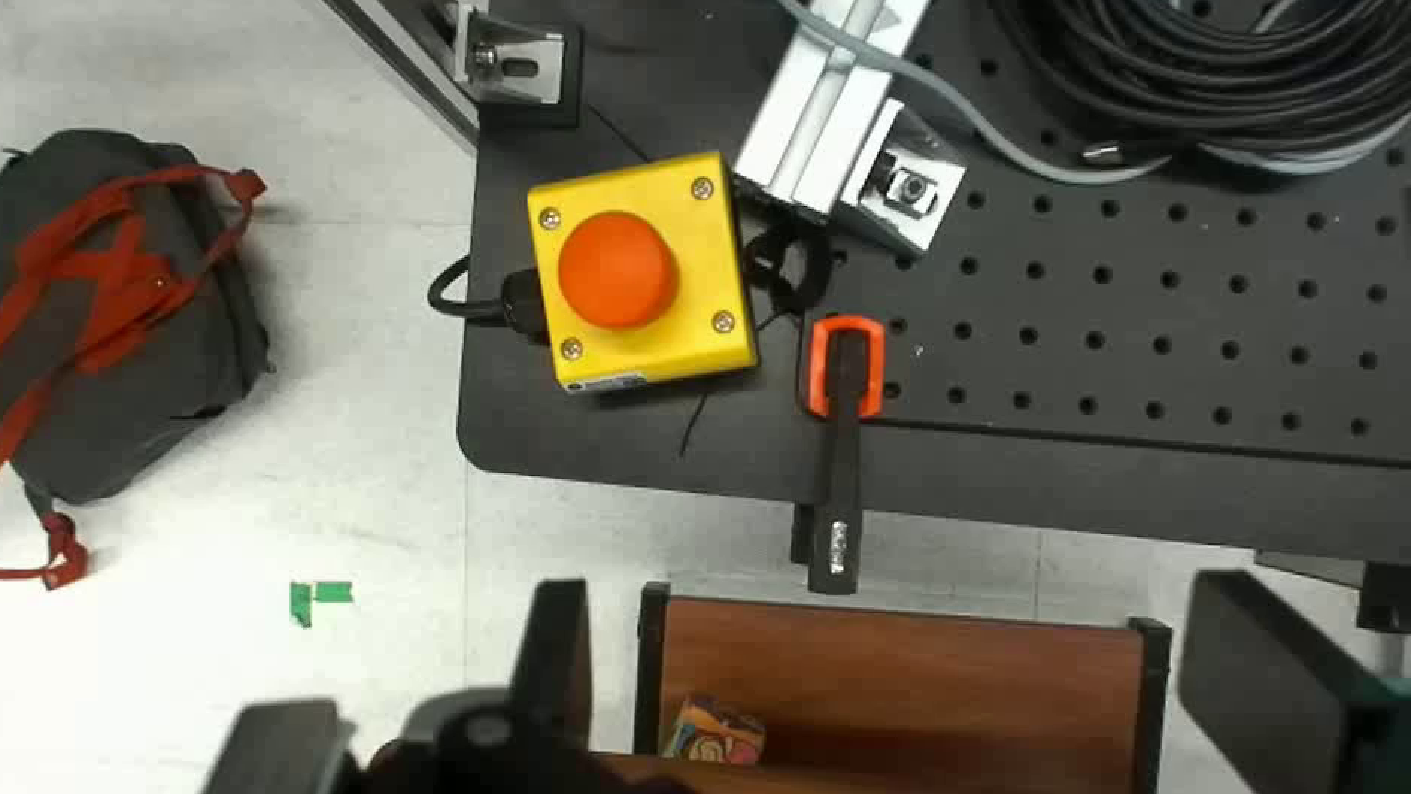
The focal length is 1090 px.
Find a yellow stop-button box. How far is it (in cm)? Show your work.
Position in the image: (643, 273)
Edges: (623, 169), (658, 381)
Apparent span = sqrt((658 - 623)^2 + (381 - 169)^2) = 215 px
Physical span ≈ 8.1 cm
Distance from the camera = focal length * physical span / apparent span = 1090 * 8.1 / 215 = 41.1 cm
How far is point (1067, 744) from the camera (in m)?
1.121
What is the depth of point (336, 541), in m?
1.278
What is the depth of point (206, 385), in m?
1.115
